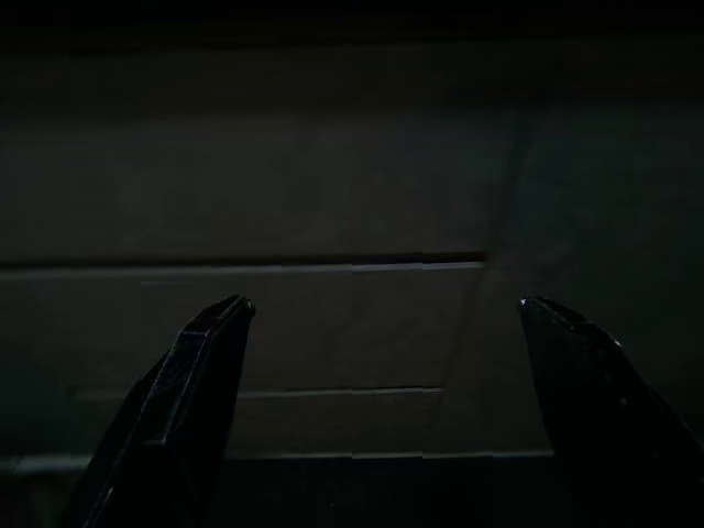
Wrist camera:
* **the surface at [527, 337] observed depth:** 106 mm
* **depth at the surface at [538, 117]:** 263 mm
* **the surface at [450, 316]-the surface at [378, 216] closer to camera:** the surface at [378, 216]
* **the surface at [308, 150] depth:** 277 mm
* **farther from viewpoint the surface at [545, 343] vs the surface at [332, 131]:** the surface at [332, 131]
